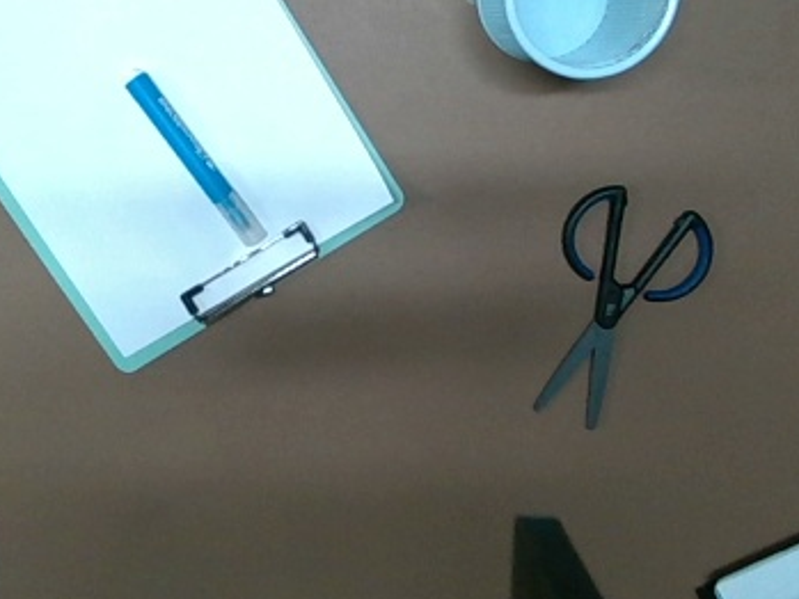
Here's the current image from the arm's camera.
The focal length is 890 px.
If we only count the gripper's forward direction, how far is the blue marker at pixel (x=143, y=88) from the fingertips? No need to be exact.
40 cm
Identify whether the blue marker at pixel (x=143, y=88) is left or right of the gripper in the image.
Left
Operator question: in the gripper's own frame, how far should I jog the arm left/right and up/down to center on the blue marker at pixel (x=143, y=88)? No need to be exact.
9 cm to the left; 9 cm up
